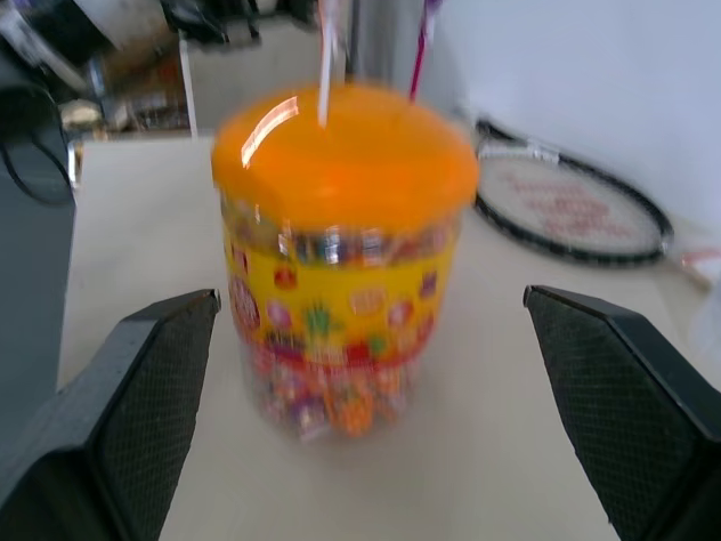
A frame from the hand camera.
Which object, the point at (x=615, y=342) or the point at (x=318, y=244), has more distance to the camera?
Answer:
The point at (x=318, y=244).
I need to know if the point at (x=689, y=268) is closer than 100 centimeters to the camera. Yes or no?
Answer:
Yes.
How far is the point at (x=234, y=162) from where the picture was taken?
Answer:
23.0 centimeters.
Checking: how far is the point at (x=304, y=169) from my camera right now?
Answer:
21.2 centimeters.
